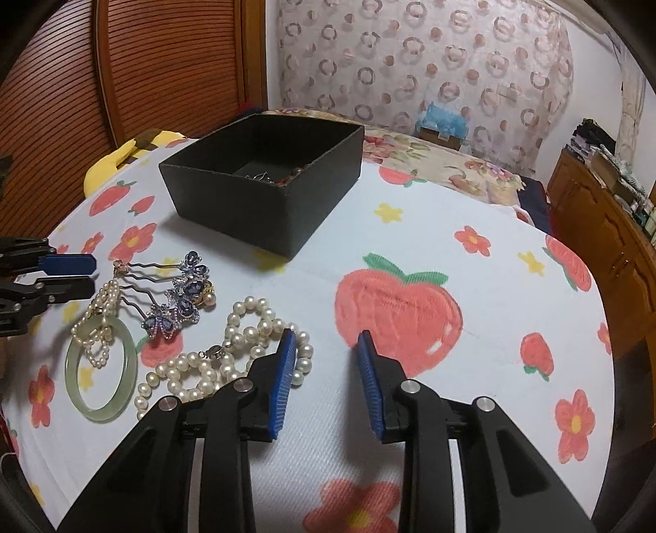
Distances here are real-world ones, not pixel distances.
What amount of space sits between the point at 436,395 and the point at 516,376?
0.306ft

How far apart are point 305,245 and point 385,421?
0.436 ft

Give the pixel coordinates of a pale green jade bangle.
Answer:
(102, 369)

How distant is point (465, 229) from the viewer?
0.195 m

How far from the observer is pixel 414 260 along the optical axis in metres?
0.170

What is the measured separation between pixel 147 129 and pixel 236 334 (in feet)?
3.281

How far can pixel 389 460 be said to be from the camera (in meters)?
0.092

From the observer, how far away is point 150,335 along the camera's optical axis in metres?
0.118

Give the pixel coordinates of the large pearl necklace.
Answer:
(229, 356)

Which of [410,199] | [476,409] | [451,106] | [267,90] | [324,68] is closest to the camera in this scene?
[476,409]

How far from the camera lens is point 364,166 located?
25.8 centimetres

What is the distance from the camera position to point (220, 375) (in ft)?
0.375

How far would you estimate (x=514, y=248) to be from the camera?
0.184 m

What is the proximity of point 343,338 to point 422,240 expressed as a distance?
0.103 meters

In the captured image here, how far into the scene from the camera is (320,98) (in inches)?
68.61

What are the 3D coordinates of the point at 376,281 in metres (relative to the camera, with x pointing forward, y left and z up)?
(0.158, -0.032, -0.003)

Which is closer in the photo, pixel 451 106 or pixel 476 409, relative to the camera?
pixel 476 409

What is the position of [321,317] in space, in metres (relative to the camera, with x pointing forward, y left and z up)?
(0.141, 0.003, -0.023)

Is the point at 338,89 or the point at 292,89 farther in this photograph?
the point at 292,89
